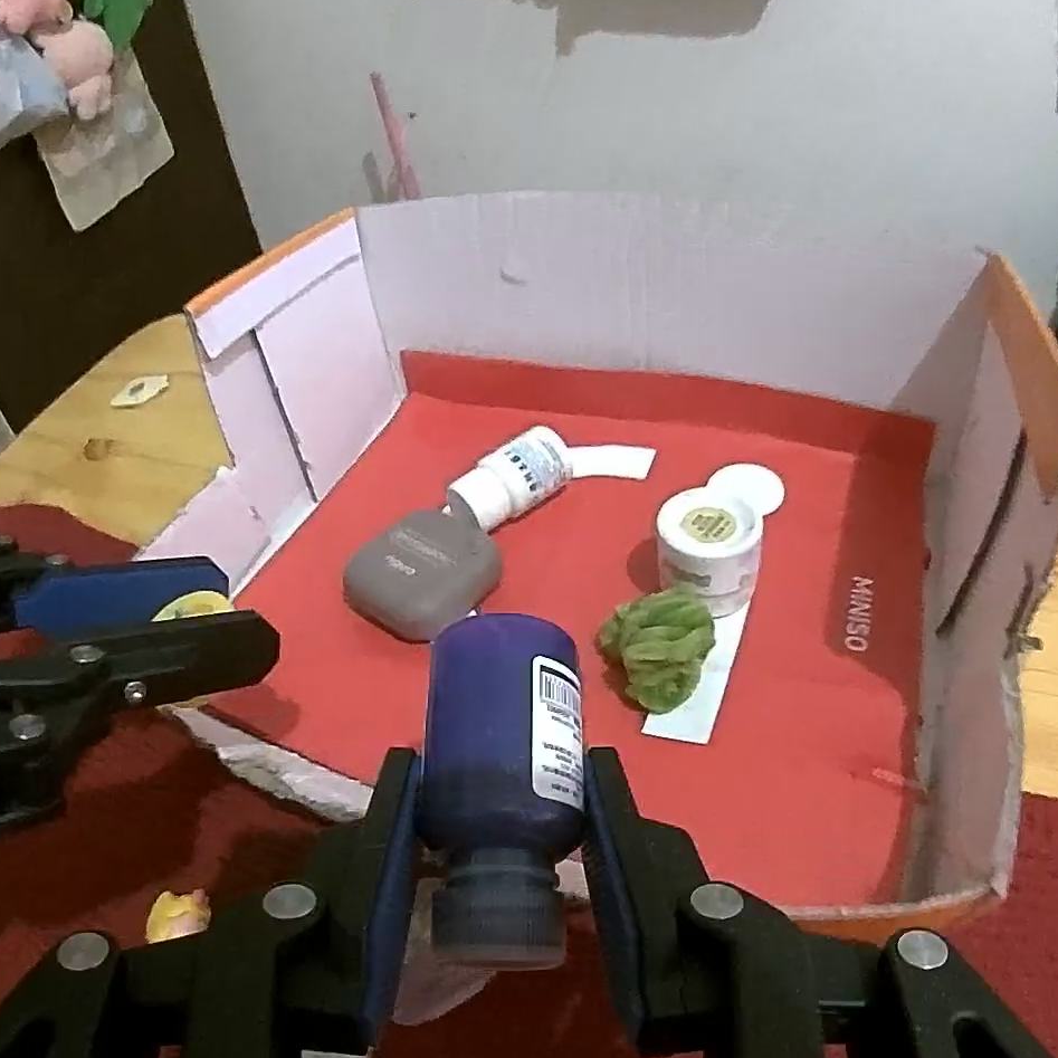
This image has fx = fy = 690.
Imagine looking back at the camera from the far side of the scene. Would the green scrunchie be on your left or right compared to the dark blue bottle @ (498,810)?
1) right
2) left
2
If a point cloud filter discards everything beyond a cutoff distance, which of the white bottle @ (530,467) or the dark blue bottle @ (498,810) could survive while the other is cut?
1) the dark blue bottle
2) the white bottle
1
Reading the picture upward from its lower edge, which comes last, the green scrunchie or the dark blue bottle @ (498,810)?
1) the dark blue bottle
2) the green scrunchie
2
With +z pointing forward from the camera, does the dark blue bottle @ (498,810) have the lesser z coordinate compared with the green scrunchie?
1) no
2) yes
2
